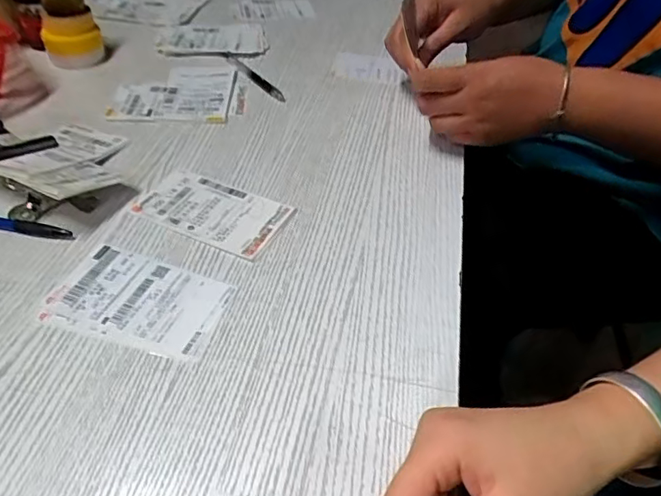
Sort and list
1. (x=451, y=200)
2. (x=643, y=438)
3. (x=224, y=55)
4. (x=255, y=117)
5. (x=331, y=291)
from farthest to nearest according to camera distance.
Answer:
1. (x=224, y=55)
2. (x=255, y=117)
3. (x=451, y=200)
4. (x=331, y=291)
5. (x=643, y=438)

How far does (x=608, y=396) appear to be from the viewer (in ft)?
0.904

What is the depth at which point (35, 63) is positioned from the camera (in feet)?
2.142

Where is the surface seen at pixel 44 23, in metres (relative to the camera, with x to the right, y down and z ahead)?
(-0.342, -0.268, 0.637)

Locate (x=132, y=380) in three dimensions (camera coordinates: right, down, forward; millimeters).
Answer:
(-132, 89, 358)

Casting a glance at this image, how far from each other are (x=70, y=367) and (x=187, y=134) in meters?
0.288

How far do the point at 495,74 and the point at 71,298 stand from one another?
1.361 feet

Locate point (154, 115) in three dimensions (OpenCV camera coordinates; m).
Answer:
(-0.192, -0.145, 0.585)

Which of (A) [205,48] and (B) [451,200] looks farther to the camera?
(A) [205,48]

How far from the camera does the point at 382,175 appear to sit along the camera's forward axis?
1.760 ft

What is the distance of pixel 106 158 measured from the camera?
521 millimetres

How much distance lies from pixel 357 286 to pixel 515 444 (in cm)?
20.2

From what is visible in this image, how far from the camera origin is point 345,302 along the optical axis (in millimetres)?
415

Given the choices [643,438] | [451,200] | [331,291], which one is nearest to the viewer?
[643,438]

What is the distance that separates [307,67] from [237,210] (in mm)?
293

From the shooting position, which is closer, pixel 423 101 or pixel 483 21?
pixel 423 101

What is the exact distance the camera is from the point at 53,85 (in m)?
0.634

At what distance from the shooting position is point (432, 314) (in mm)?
410

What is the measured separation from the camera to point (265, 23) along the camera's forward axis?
77.6 cm

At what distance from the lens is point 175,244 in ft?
1.477

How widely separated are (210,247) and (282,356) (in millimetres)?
126

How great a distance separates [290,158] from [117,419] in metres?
0.303

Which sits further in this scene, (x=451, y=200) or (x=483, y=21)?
(x=483, y=21)
